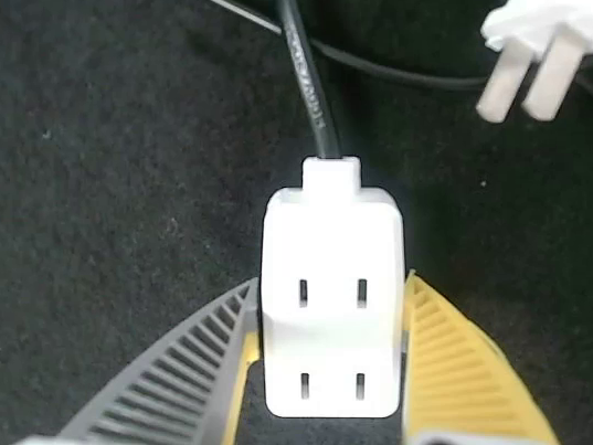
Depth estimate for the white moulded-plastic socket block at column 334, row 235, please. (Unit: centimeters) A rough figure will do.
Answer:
The distance from the camera to the white moulded-plastic socket block at column 334, row 235 is 10cm.
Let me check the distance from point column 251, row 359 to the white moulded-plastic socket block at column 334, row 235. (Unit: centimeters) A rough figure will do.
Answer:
Between point column 251, row 359 and the white moulded-plastic socket block at column 334, row 235, the distance is 3cm.
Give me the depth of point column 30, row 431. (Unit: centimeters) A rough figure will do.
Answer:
Measured from the camera, point column 30, row 431 is 16cm away.
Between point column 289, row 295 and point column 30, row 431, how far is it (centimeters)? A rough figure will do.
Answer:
Point column 289, row 295 lies at a distance from point column 30, row 431 of about 11cm.
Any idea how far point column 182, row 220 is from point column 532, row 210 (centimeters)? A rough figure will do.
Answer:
The Euclidean distance from point column 182, row 220 to point column 532, row 210 measures 8cm.
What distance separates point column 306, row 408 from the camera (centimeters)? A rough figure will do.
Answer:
The range from the camera to point column 306, row 408 is 11cm.
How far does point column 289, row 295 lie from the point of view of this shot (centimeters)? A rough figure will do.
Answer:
Along the camera's viewing axis, point column 289, row 295 is 10cm out.
